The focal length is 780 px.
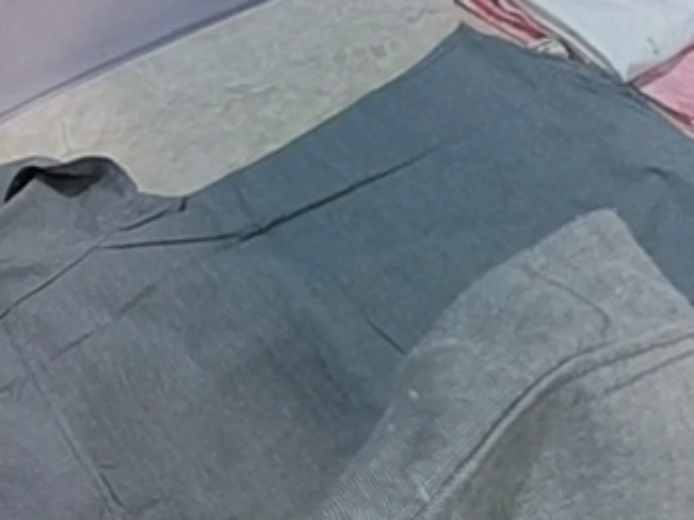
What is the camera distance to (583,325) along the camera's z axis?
113mm

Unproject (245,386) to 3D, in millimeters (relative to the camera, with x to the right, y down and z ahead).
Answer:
(-67, 83, 501)

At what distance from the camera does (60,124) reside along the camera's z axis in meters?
0.677

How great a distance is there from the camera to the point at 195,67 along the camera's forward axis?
714 millimetres

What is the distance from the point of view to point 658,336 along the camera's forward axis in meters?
0.112

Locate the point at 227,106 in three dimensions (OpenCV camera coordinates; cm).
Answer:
(-10.7, -13.6, 67.6)

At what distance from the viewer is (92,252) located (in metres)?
0.572

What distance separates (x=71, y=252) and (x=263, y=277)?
151 millimetres

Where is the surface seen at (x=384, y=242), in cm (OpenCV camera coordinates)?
(2.8, -1.3, 57.2)

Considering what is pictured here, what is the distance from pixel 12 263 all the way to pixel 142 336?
11.9 cm

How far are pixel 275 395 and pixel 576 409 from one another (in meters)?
0.403

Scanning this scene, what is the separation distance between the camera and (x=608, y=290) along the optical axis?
0.390 ft

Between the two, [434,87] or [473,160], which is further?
[434,87]

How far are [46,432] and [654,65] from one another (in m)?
0.579

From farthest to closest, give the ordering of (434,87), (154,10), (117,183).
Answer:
(154,10) → (434,87) → (117,183)

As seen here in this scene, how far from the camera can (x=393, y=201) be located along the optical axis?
1.958 ft

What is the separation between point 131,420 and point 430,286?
0.224 m

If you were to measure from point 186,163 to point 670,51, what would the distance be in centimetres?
44.5

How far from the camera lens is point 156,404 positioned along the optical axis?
49.6 centimetres

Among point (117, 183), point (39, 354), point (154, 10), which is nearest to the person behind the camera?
point (39, 354)

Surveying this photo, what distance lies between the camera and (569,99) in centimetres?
65.7

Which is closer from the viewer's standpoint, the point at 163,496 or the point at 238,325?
the point at 163,496

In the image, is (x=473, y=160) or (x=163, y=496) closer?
(x=163, y=496)
